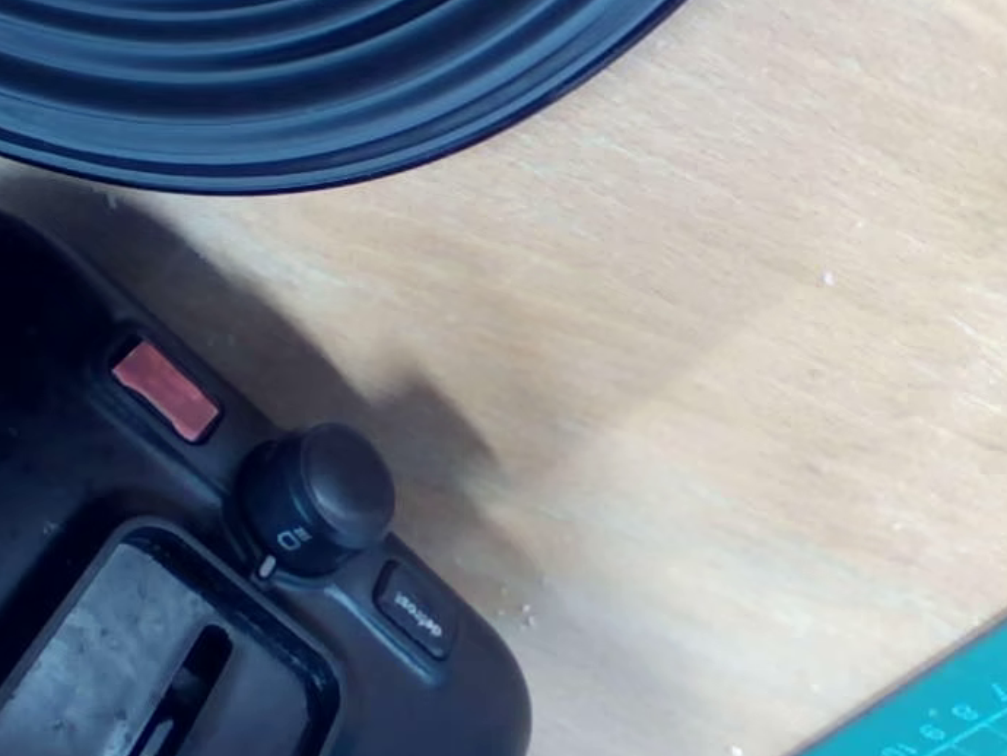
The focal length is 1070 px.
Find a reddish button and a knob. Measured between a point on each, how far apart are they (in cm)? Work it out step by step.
Reddish button: at (143, 371), depth ≈ 27.0 cm
Knob: at (313, 476), depth ≈ 27.3 cm
Difference across the image ≈ 4.9 cm
Depth difference = 27.3 − 27.0 = 0.3 cm
Straight-line distance = √(difference across the image² + depth difference²) = √(4.9² + 0.3²) = 4.9 cm
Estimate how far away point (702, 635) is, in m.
0.362
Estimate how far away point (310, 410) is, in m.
0.344
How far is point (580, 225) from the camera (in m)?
0.276
